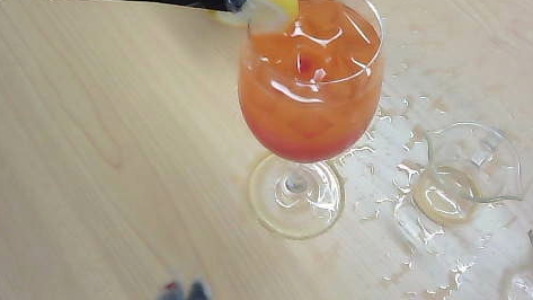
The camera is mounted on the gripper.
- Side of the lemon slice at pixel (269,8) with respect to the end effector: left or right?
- Should be right.
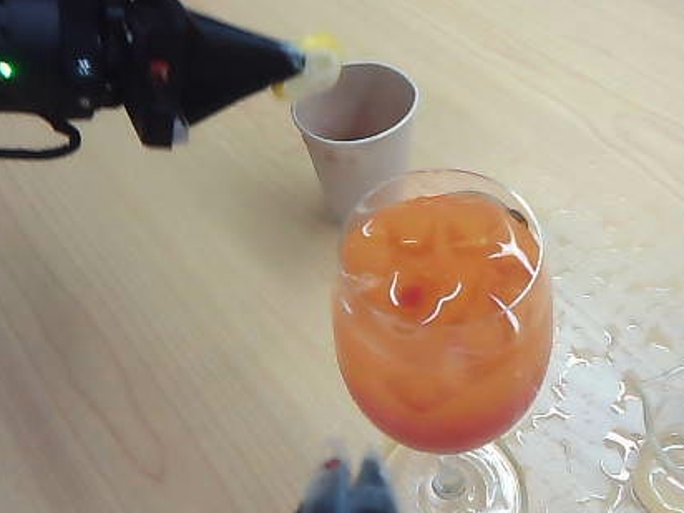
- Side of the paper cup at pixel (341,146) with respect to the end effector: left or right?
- Should be left.
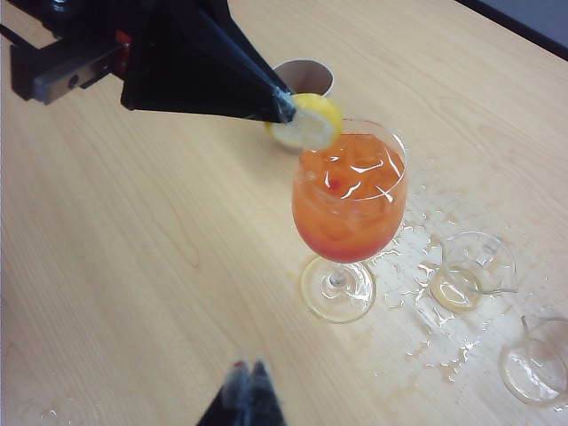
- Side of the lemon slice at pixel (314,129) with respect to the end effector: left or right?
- Should be right.
